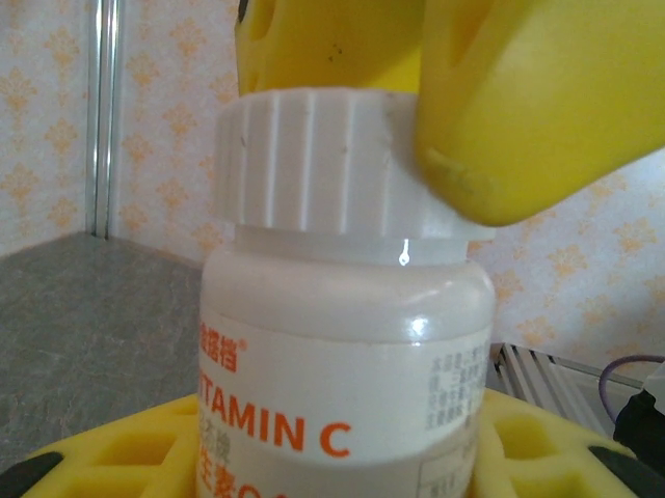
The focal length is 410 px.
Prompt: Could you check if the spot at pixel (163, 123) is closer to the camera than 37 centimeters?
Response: no

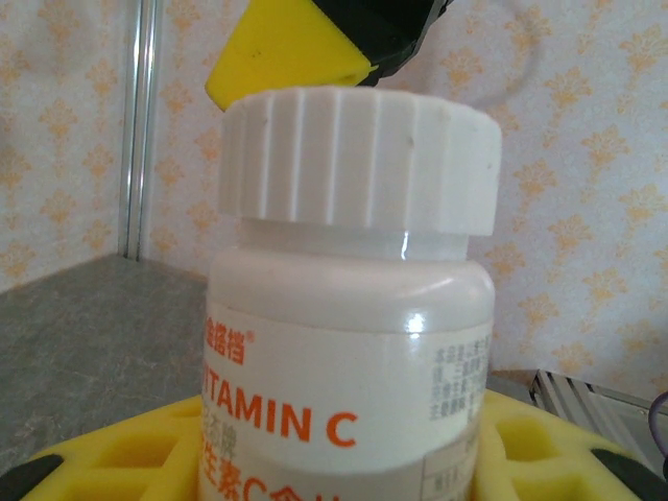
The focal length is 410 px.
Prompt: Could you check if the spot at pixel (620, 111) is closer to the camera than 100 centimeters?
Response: yes

